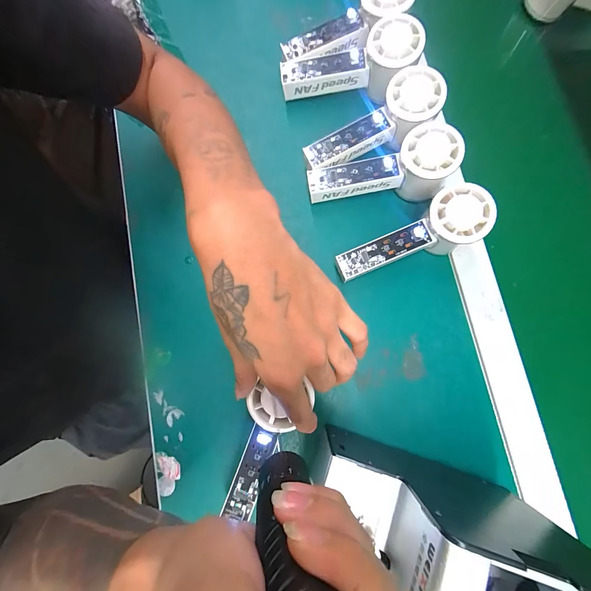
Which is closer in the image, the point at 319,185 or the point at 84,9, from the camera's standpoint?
the point at 84,9

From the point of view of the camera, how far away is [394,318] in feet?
1.00

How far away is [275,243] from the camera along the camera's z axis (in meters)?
0.16

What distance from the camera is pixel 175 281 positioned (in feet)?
1.06

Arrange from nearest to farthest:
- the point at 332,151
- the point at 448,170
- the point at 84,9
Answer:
the point at 84,9
the point at 448,170
the point at 332,151

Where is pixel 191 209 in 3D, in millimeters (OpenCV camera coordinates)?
(-60, -50, 164)

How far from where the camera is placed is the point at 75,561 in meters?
0.17

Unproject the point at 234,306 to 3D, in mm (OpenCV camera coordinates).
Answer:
(-35, 6, 164)

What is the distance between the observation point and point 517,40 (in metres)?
0.42

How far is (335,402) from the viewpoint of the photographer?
0.29 metres

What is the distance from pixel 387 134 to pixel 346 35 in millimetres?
120

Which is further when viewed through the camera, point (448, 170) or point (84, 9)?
point (448, 170)

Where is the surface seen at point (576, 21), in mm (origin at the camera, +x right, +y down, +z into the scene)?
(388, -378, 391)

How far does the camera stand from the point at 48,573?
175 millimetres

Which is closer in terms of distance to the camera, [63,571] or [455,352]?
[63,571]

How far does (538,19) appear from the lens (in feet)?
1.28

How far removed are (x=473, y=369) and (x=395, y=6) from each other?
0.38 meters

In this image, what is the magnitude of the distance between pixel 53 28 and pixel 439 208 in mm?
315

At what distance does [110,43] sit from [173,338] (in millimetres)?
258

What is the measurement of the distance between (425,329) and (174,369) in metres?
0.28

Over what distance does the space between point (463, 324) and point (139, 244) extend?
366 mm

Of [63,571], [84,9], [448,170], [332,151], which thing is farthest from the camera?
[332,151]

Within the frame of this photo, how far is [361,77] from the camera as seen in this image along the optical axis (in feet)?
1.03
